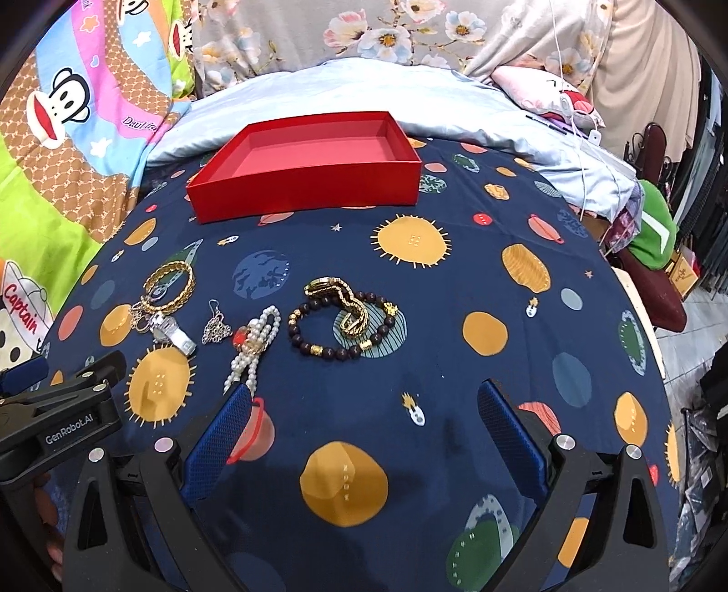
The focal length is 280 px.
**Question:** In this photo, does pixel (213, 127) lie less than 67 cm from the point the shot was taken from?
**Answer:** Yes

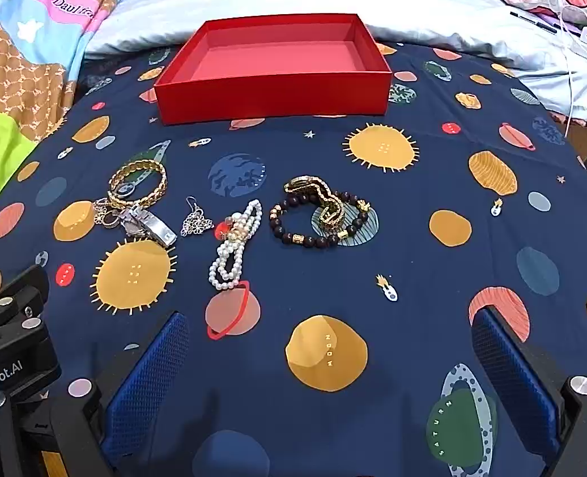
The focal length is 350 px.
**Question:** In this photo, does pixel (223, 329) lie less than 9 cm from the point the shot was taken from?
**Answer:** No

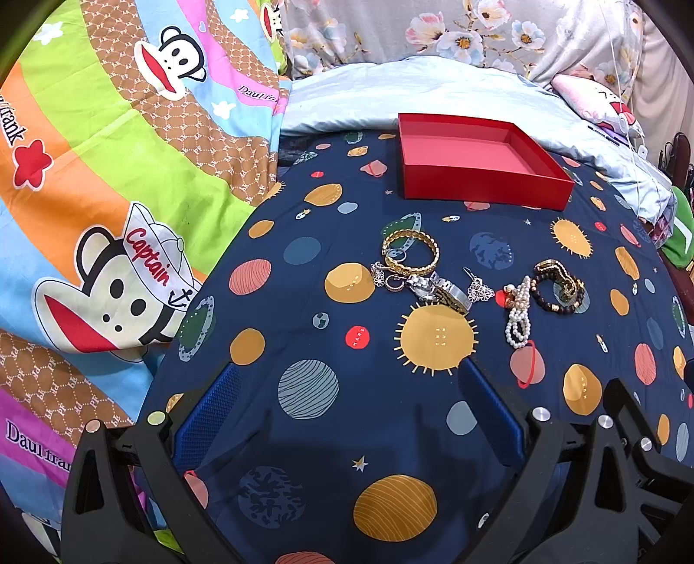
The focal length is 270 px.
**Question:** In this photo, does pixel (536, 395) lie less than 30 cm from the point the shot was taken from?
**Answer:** Yes

